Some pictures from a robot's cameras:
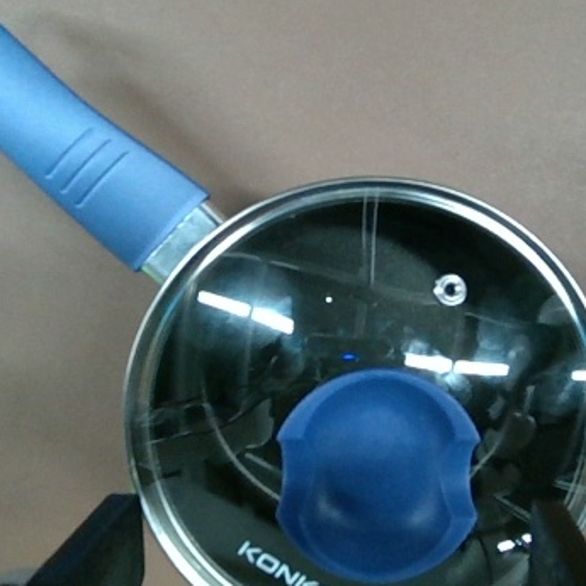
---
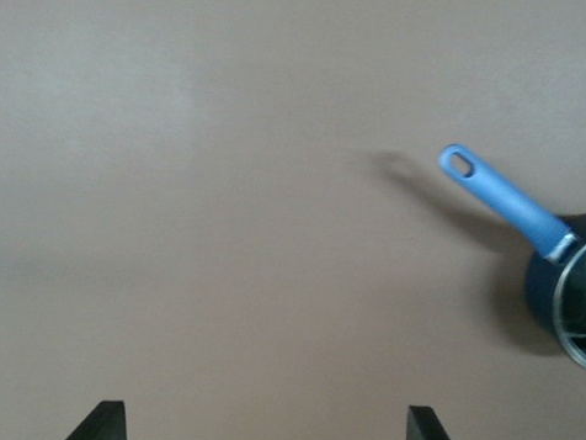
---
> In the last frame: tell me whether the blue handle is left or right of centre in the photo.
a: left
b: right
b
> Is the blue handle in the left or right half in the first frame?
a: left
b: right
a
